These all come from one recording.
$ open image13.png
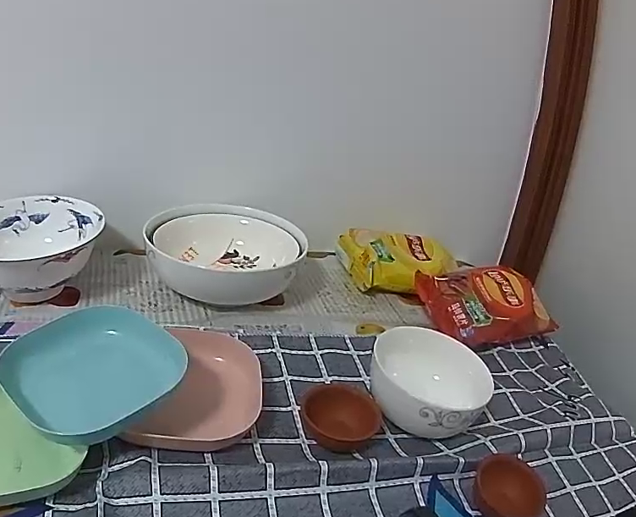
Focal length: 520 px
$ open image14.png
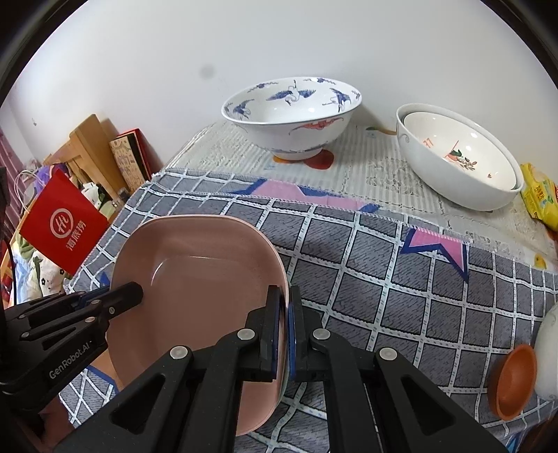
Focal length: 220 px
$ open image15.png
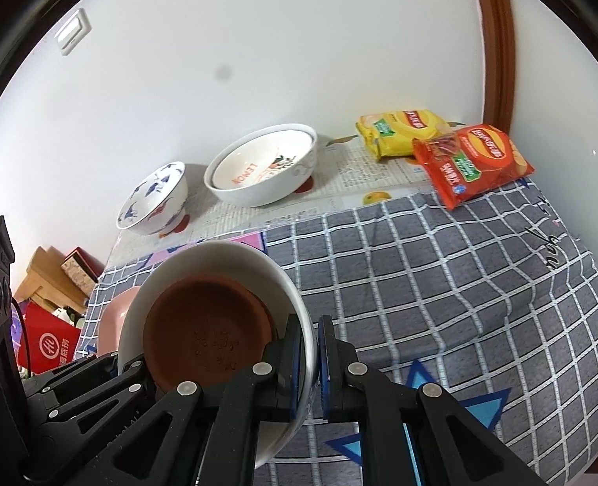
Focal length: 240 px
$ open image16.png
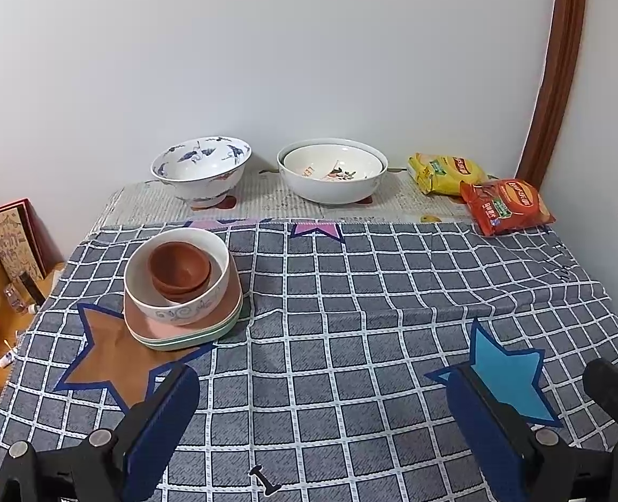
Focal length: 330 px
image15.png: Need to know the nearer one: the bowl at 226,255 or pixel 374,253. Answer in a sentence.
The closer one is the bowl at 226,255.
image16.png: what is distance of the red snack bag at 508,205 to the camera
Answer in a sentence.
I'd say 20.0 in.
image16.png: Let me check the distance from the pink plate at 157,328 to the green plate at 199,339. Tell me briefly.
Approximately 1.9 in.
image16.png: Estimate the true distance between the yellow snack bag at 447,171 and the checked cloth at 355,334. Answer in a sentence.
They're about 16.2 in apart.
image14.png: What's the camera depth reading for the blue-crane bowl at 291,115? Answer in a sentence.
The depth is 12.0 in.
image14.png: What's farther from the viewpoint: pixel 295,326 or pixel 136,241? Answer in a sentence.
That would be pixel 136,241.
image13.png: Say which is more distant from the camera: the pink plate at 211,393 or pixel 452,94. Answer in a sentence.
It would be pixel 452,94.
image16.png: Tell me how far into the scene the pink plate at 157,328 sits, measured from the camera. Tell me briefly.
Maybe 12.6 in.
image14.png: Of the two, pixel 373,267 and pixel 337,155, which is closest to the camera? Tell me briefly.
Looks like pixel 373,267.
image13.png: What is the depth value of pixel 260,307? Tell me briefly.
Roughly 23.7 in.
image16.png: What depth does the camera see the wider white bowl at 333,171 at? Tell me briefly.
25.1 in, roughly.
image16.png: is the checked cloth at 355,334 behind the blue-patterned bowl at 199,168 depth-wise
No.
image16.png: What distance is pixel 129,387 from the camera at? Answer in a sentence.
It's roughly 11.5 in from the lens.
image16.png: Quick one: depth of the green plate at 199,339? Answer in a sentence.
The depth is 12.7 in.
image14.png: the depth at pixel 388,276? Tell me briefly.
6.5 in.
